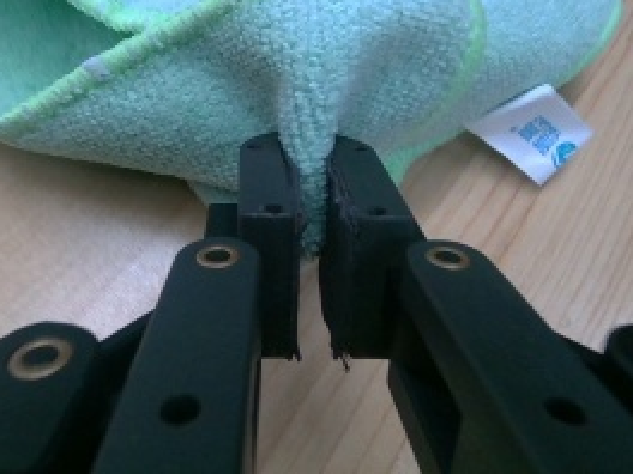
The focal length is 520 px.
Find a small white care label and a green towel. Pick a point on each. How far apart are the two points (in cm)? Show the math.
Small white care label: at (531, 130), depth ≈ 15.0 cm
Green towel: at (128, 32), depth ≈ 10.0 cm
Difference across the image ≈ 10.4 cm
Depth difference = 15.0 - 10.0 = 5.0 cm
Straight-line distance = sqrt(difference across the image^2 + depth difference^2) = sqrt(10.4^2 + 5.0^2) = 11.5 cm
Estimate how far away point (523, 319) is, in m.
0.061
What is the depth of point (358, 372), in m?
0.124
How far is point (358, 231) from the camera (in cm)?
7.8
